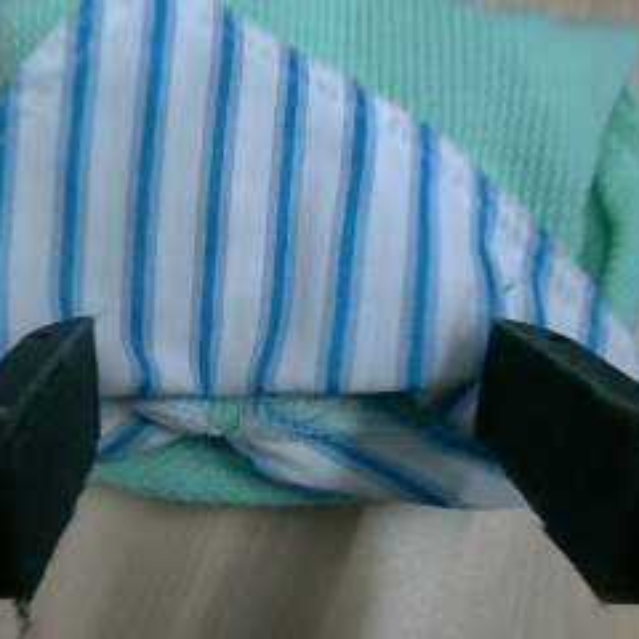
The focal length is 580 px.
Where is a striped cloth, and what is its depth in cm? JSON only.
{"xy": [182, 193], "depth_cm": 9.4}
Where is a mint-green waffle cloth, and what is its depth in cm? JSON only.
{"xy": [512, 78], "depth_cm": 13.0}
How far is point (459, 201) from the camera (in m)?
0.10
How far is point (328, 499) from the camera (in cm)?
12.2
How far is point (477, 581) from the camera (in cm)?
12.5
